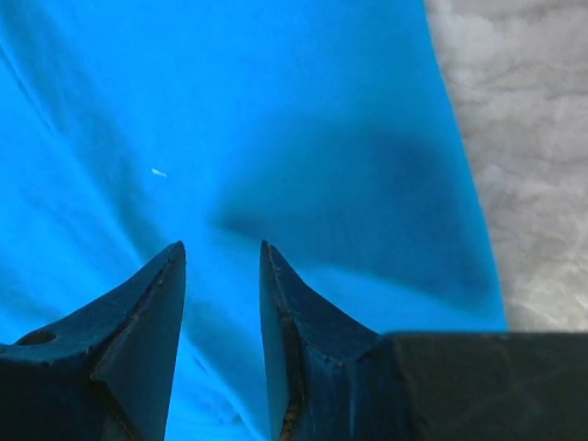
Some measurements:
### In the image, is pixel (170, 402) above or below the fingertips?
below

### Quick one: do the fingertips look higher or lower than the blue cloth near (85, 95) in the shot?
lower

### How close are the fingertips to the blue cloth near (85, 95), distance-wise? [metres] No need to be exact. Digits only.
0.07

